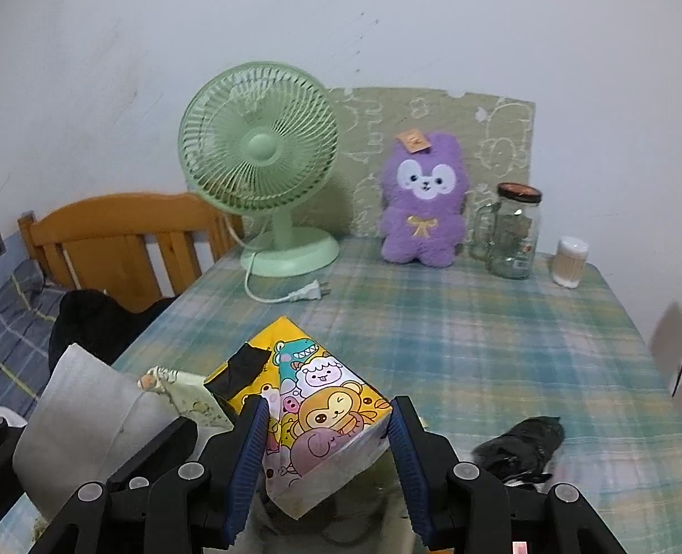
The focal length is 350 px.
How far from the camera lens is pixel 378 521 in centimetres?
19.4

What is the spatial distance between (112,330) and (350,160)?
2.230 feet

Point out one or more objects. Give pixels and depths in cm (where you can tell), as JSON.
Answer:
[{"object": "cotton-swab tub", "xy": [571, 262], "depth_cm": 46.1}, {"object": "glass jar", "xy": [517, 230]}, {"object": "yellow cartoon-print tissue pack", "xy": [320, 415], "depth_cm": 10.9}, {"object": "glass mug", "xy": [480, 235]}, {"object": "purple plush toy", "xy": [424, 201], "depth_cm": 50.8}, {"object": "wooden bed headboard", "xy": [123, 246], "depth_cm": 78.6}]

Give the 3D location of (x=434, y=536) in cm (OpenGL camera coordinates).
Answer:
(2.1, -5.6, -5.8)

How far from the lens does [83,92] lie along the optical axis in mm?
608

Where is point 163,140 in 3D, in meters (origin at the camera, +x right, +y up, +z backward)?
(-0.379, 0.310, -0.644)

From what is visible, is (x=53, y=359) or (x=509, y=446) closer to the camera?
(x=509, y=446)

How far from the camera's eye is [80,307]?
0.663 metres

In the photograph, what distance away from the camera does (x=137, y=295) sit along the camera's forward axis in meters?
0.864

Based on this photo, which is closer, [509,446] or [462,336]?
[509,446]

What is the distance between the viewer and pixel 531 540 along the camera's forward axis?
0.056 meters

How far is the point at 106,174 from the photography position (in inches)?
28.02

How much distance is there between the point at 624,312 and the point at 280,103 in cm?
58.9

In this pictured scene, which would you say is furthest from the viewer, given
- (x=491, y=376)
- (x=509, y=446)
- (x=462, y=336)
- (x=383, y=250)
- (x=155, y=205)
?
(x=155, y=205)

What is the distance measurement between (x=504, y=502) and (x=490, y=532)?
1.1cm

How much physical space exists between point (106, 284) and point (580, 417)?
113.5 centimetres

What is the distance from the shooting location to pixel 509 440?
209 mm

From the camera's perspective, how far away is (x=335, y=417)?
0.353 ft
